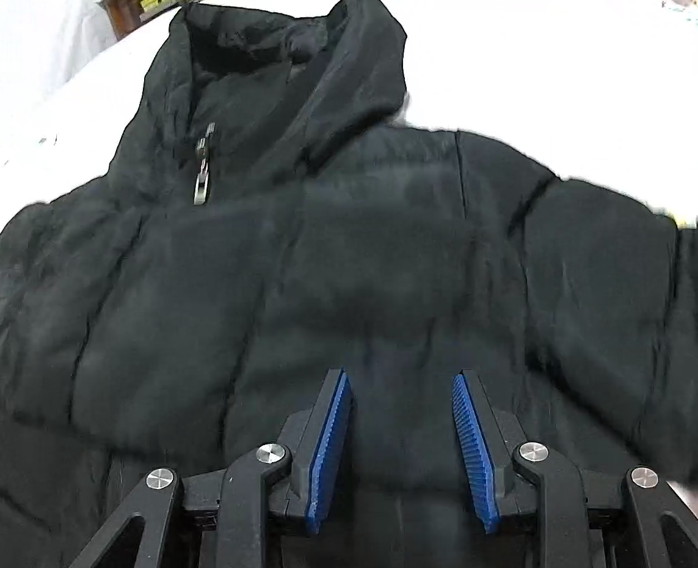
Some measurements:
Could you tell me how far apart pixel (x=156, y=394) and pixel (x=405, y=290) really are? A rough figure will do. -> 11 cm.
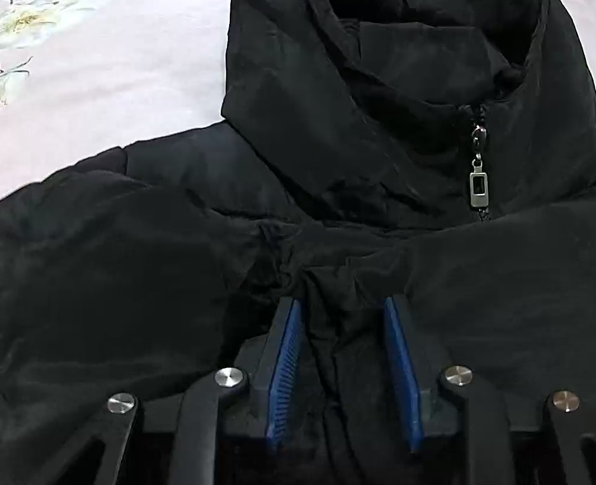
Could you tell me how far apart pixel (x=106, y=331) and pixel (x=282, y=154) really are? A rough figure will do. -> 10 cm.
